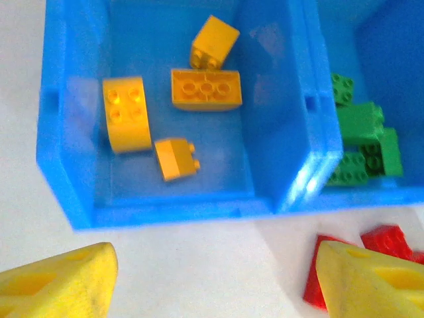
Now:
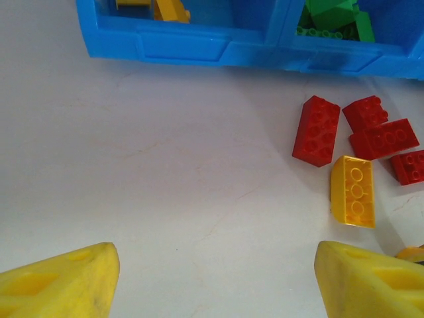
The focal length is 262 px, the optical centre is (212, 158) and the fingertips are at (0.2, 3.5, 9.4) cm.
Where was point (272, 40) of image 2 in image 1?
[285, 213]
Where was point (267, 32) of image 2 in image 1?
[279, 209]
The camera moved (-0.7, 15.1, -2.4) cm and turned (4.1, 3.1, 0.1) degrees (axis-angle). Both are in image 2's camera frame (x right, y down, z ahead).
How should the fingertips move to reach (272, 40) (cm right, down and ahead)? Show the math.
Match in image 1: (285, 213)
Lens distortion: small
Without the rotation = (285, 213) rotated by (-4.1, -3.1, -0.1) degrees = (271, 232)
Parallax in y = 232 − 40 = 192 px
Pixels from centre = 232 − 158 = 74 px
Depth = (focal length × move down − pixels from centre × move ahead) ÷ parallax = (262 × 15.1 − 74 × (-2.4)) ÷ 192 = (3956.2 − (-177.6)) ÷ 192 = 4133.8 ÷ 192 = 21.5 cm
Right of the camera ≈ 5.0 cm
Down from the camera ≈ -9.9 cm
From the fingertips = (right, down, depth) − fingertips = (5.0, -9.9, 21.5) − (0.2, 3.5, 9.4) = (4.8, -13.4, 12.1) cm
Between the fingers? no
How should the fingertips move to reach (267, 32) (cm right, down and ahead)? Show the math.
Match in image 1: (279, 209)
Lens distortion: small
Without the rotation = (279, 209) rotated by (-4.1, -3.1, -0.1) degrees = (265, 228)
Parallax in y = 228 − 32 = 196 px
Pixels from centre = 228 − 158 = 70 px
Depth = (focal length × move down − pixels from centre × move ahead) ÷ parallax = (262 × 15.1 − 70 × (-2.4)) ÷ 196 = (3956.2 − (-168)) ÷ 196 = 4124.2 ÷ 196 = 21.0 cm
Right of the camera ≈ 4.5 cm
Down from the camera ≈ -10.3 cm
From the fingertips = (right, down, depth) − fingertips = (4.5, -10.3, 21.0) − (0.2, 3.5, 9.4) = (4.3, -13.8, 11.6) cm
Between the fingers? no
